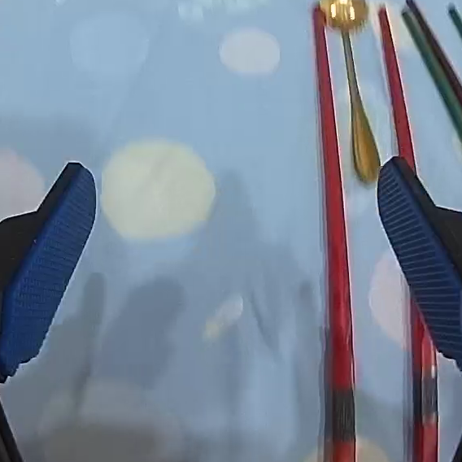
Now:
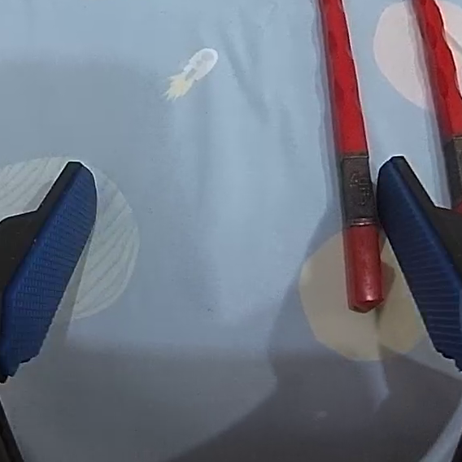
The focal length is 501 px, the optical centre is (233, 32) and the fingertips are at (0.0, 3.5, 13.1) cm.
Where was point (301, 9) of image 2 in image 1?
[313, 261]
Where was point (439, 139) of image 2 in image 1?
[411, 374]
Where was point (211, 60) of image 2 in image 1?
[238, 308]
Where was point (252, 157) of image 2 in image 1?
[268, 388]
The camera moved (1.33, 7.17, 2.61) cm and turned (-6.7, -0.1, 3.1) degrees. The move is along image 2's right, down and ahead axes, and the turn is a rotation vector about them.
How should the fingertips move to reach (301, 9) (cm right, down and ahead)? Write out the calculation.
In image 1: (313, 261)
Lens distortion: too large to triangulate
Depth ≈ 15.9 cm
Right of the camera = (x - centre x) * depth / focal length = (301 - 233) * 15.9 / 501 = 2.2 cm
Down from the camera = (y - centre y) * depth / focal length = (9 - 32) * 15.9 / 501 = -0.7 cm
Offset = (right, down, depth) - fingertips = (2.2, -0.7, 15.9) - (0.0, 3.5, 13.1) = (2.2, -4.2, 2.8) cm
Between the fingers? no
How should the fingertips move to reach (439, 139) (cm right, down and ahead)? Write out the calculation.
In image 1: (411, 374)
Lens distortion: too large to triangulate
Depth ≈ 13.1 cm
Right of the camera ≈ 5.8 cm
Down from the camera ≈ 3.0 cm
Offset = (right, down, depth) - fingertips = (5.8, 3.0, 13.1) - (0.0, 3.5, 13.1) = (5.8, -0.5, 0.0) cm
Between the fingers? no
